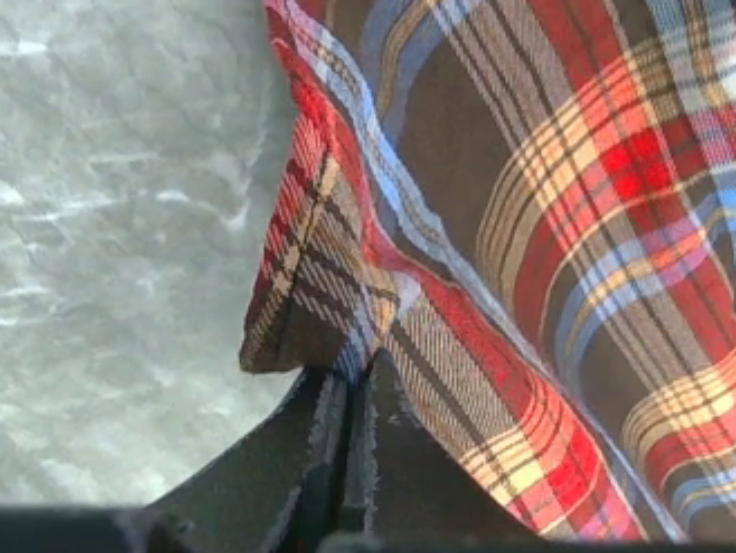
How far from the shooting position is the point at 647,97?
235 millimetres

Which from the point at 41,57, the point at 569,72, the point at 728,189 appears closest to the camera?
the point at 41,57

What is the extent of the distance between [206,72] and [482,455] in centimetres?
12.2

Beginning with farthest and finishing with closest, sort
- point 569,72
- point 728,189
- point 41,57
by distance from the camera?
point 728,189
point 569,72
point 41,57

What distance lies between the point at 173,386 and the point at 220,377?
0.014 meters

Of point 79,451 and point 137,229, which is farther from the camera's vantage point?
point 79,451

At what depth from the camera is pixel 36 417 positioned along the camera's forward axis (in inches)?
10.11

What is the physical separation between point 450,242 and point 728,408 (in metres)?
0.127

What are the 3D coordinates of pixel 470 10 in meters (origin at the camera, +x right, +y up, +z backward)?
(0.025, 0.065, -0.210)

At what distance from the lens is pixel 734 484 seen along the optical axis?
306mm

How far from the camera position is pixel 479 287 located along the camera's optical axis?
0.787 ft

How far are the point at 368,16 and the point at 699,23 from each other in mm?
88

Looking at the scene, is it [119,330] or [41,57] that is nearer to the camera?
[41,57]

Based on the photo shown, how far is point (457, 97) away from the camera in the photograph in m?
0.218

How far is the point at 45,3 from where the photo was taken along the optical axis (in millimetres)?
196

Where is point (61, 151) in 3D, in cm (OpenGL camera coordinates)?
(-7.5, 3.1, -21.6)

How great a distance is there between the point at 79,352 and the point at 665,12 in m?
0.183

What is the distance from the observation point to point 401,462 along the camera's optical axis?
93 mm

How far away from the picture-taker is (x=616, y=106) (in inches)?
9.25

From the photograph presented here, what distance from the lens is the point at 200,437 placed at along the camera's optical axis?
0.900 feet

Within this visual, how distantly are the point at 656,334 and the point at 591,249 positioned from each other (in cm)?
4.1

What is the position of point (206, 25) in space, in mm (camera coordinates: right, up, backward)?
(-38, 59, -207)

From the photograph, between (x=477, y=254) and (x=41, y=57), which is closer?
(x=41, y=57)
